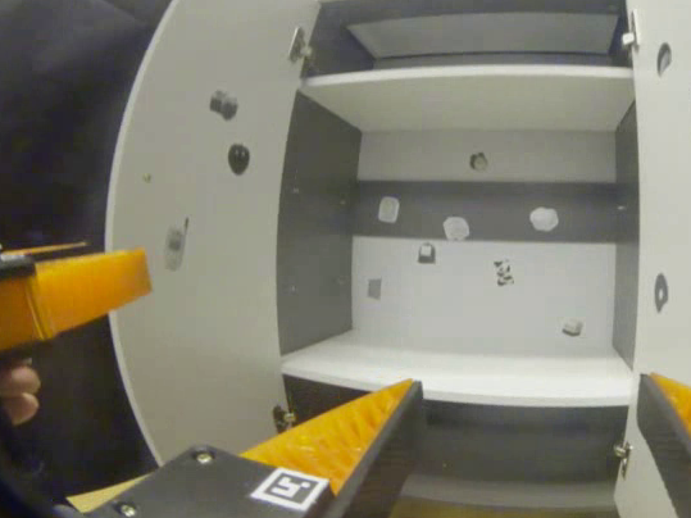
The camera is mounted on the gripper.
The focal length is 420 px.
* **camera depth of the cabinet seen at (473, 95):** 548 mm
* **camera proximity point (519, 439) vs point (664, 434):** Point (664, 434)
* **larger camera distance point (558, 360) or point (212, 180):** Point (558, 360)
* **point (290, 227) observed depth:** 625 mm
